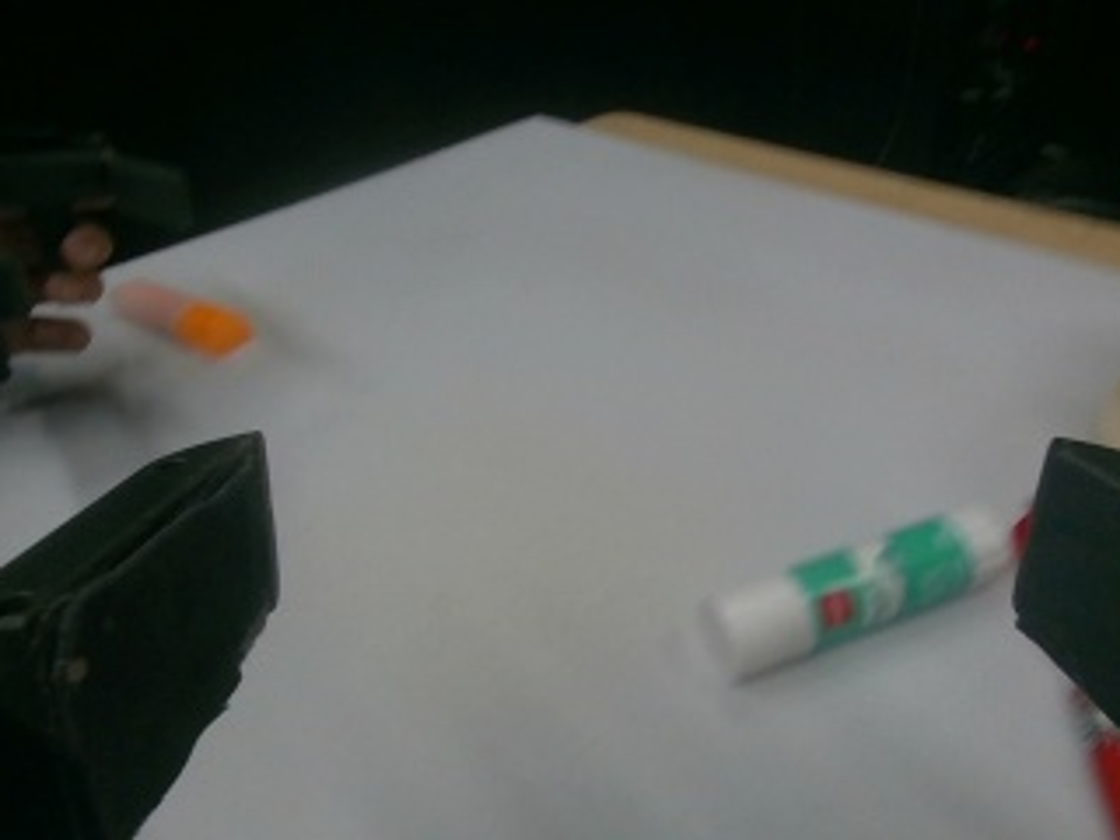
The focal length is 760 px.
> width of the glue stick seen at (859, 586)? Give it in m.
0.025m
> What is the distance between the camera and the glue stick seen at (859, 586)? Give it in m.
0.226m
